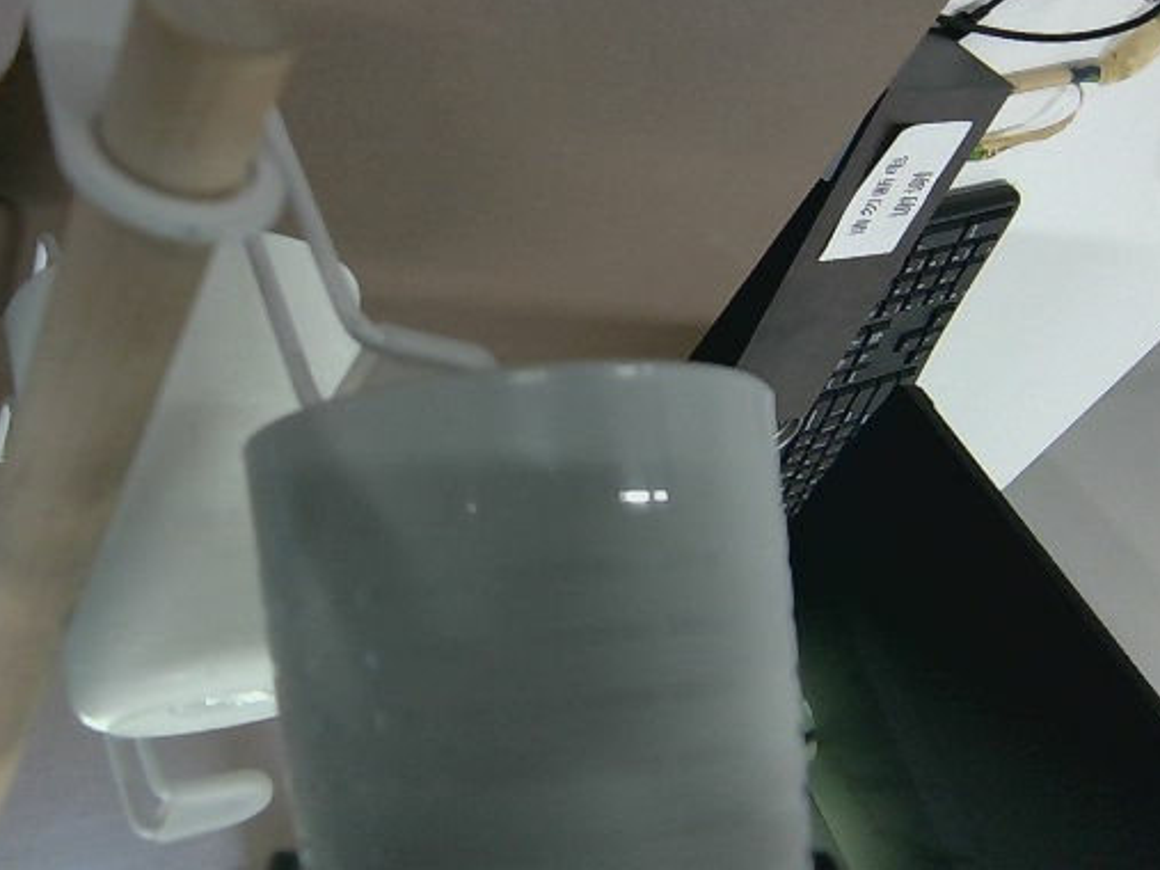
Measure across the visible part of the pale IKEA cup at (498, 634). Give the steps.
True span ≈ 6.5 cm
Edge pixels: (275, 656), (790, 607)
Span in the image = sqrt((790 - 275)^2 + (656 - 607)^2) = 517 px
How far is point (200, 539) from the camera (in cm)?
18.3
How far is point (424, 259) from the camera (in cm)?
36.4
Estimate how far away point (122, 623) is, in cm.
17.8
